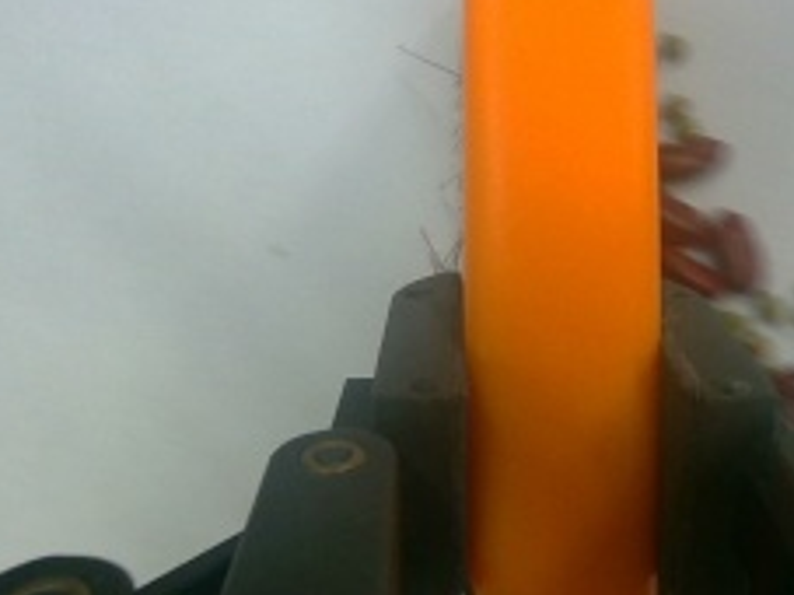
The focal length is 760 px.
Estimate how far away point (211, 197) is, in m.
0.164
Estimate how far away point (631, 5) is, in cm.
7.9
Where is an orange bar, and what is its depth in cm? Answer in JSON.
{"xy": [561, 57], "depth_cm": 7.7}
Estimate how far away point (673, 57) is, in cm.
14.6
